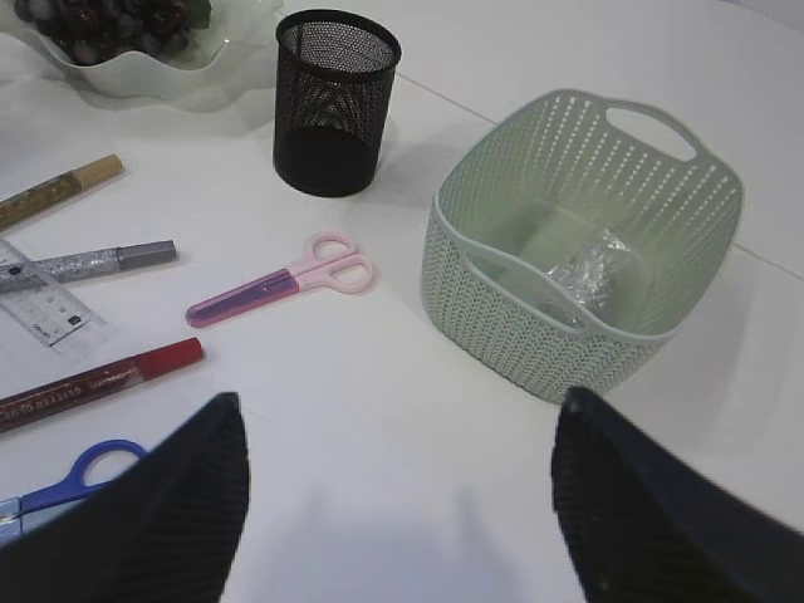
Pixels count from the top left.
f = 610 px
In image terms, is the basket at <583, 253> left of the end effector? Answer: No
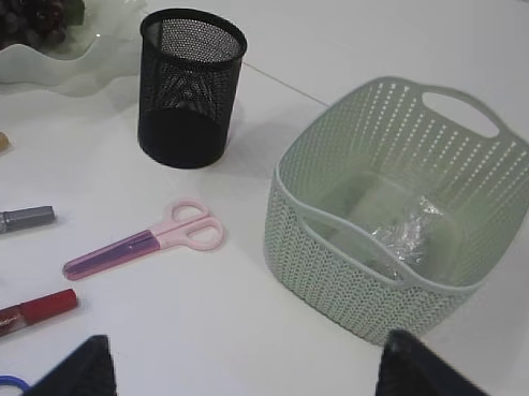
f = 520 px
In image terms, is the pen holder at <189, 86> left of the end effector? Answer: Yes
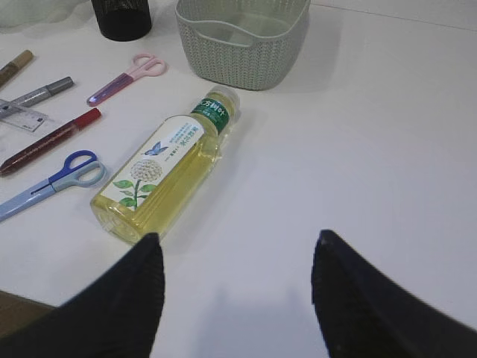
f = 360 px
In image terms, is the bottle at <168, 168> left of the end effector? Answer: Yes
